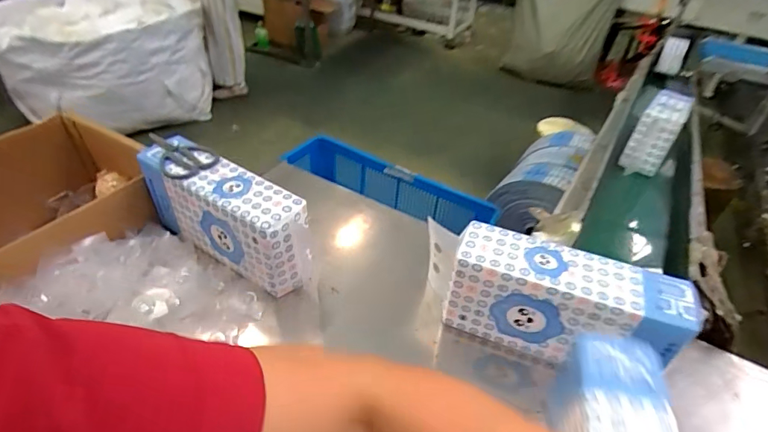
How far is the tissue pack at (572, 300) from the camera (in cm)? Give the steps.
Opposite edges: (454, 263), (700, 331)
True span ≈ 37.5 cm
Apparent span = √((700 - 454)² + (331 - 263)²) = 255 px
Focal length ≈ 440 px
Distance from the camera = focal length · true span / apparent span = 440 · 37.5 / 255 = 64.7 cm
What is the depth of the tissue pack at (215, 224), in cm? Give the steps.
Opposite edges: (137, 154), (310, 264)
True span ≈ 35.0 cm
Apparent span = √((310 - 137)² + (264 - 154)²) = 205 px
Distance from the camera = focal length · true span / apparent span = 440 · 35.0 / 205 = 75.1 cm
